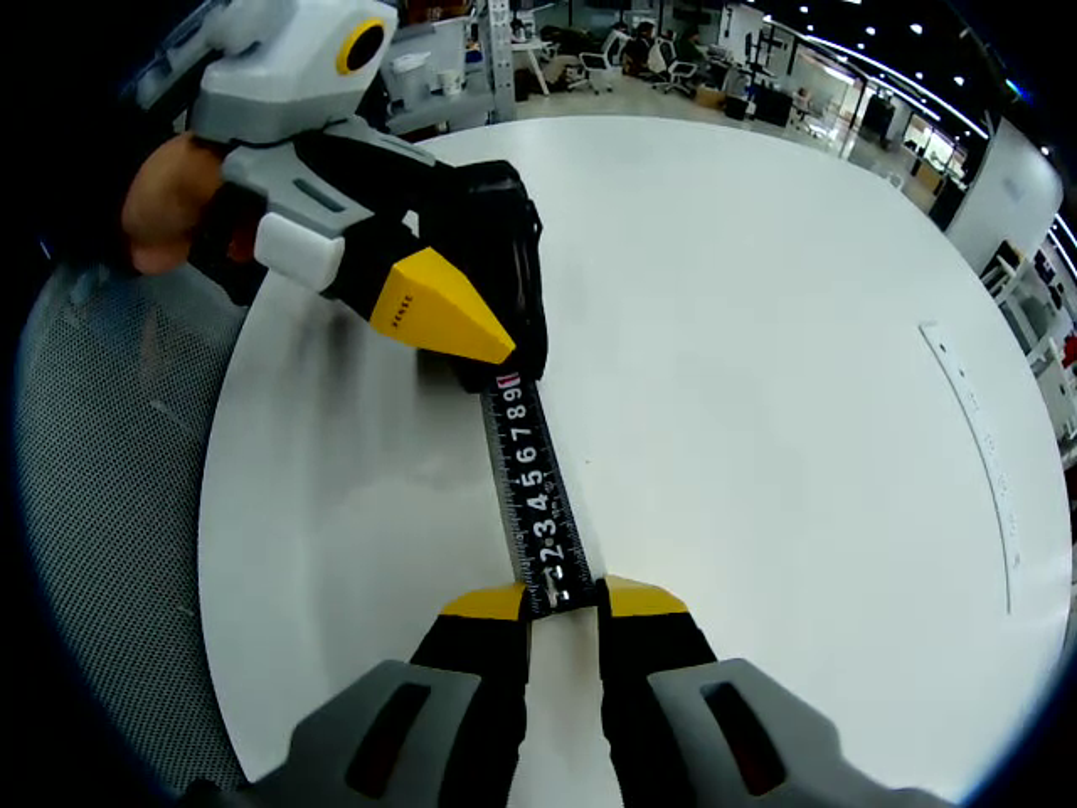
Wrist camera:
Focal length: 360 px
How much jaw opening does the tape measure require? Answer in centimeters. Leave out the unit.
2.3
